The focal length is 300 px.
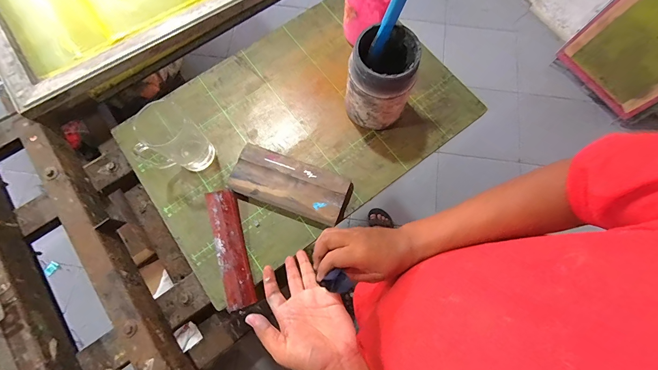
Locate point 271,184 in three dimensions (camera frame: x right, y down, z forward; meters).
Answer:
(-0.099, 0.000, 0.524)

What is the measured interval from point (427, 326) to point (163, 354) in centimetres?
37.7

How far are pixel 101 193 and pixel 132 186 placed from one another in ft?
0.166

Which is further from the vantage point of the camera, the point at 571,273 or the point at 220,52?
the point at 220,52

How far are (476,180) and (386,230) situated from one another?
1224 millimetres

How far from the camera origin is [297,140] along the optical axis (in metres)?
0.569

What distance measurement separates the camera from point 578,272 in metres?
0.222

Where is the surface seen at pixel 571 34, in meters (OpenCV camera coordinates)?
(1.311, -0.811, 1.643)

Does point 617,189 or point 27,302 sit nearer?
point 617,189

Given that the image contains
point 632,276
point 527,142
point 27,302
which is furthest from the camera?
point 527,142

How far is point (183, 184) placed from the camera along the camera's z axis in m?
0.547

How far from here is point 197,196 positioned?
537 mm

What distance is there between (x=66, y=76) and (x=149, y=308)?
436mm

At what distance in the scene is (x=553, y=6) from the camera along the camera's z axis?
165.2cm

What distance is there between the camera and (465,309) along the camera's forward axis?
28.5 cm

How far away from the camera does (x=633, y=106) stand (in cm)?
144.0

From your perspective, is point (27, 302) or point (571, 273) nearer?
point (571, 273)

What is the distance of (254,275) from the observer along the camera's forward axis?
19.74 inches

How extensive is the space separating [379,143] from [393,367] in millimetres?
360

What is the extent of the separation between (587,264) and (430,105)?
0.421 m

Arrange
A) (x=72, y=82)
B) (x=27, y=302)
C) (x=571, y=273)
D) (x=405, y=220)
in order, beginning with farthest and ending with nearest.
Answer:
(x=405, y=220) → (x=72, y=82) → (x=27, y=302) → (x=571, y=273)

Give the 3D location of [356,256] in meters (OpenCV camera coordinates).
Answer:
(0.033, 0.085, 0.363)

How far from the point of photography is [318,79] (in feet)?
1.980
